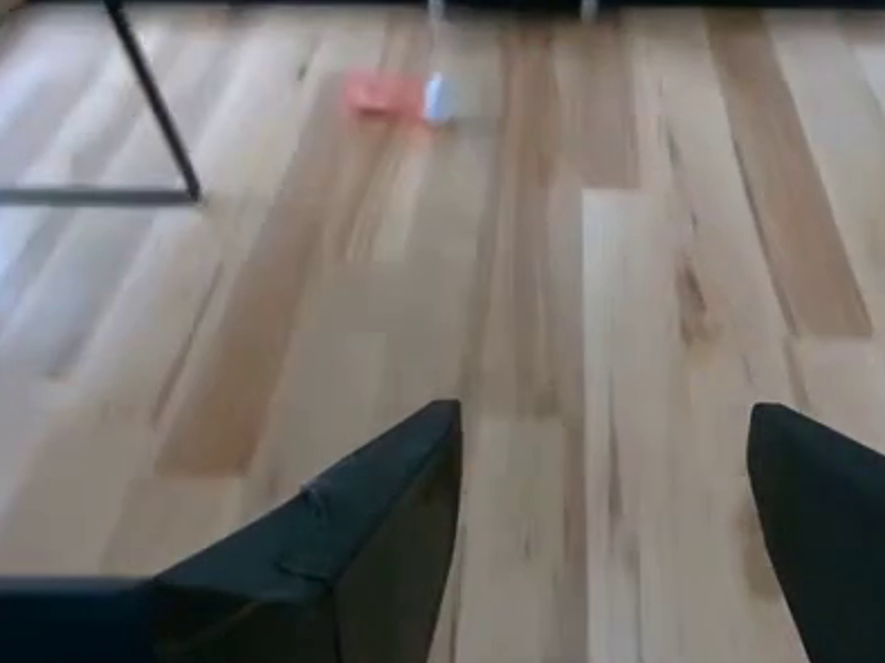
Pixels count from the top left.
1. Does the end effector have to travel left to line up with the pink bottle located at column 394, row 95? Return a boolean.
True
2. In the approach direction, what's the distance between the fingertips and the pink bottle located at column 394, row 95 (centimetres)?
36.8 centimetres.
